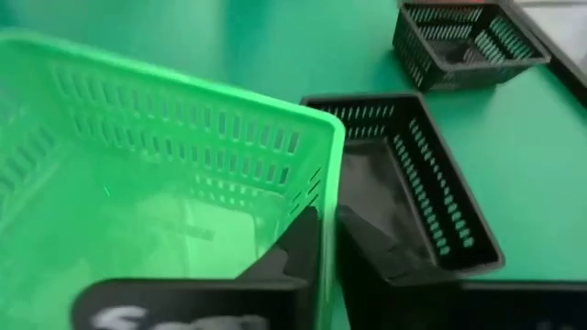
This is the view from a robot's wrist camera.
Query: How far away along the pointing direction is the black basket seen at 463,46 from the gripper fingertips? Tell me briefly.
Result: The black basket seen at 463,46: 33.6 centimetres.
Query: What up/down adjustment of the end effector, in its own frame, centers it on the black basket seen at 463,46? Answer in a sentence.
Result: The TCP, moving up or down in the gripper frame to center on the black basket seen at 463,46, needs to go 6.8 centimetres up.
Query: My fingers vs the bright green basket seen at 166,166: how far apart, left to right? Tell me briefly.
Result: 8.4 centimetres left, approximately.
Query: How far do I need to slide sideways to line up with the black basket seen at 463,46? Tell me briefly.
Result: For the black basket seen at 463,46: 21.9 centimetres right.
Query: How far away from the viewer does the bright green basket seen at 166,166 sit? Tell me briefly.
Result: Around 17.2 centimetres.
